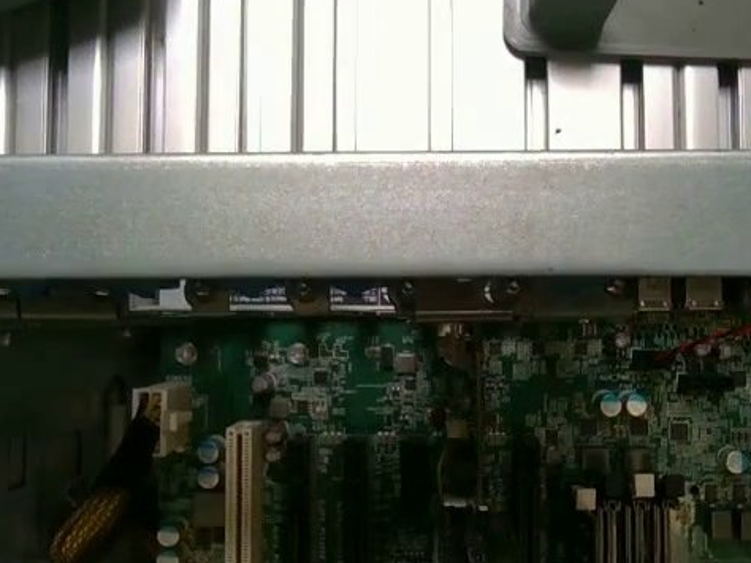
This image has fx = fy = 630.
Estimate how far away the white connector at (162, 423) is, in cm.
21.9
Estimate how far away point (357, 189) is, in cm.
8.2
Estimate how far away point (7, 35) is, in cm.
25.6
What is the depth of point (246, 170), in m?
0.082
